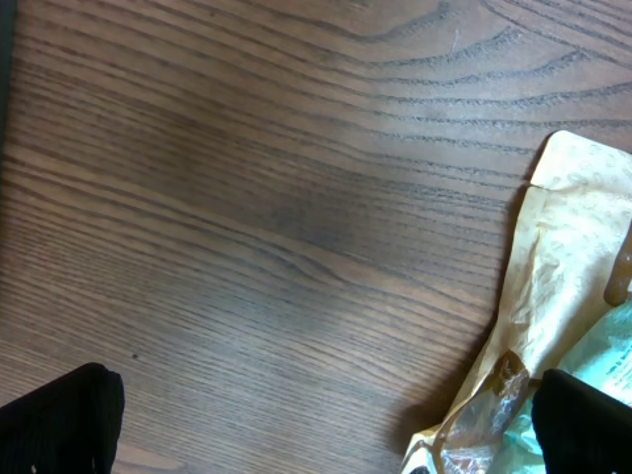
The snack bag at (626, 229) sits 0.17 meters from the gripper's fingertips.
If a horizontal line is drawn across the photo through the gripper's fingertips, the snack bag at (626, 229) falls above it.
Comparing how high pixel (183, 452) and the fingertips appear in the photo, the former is lower.
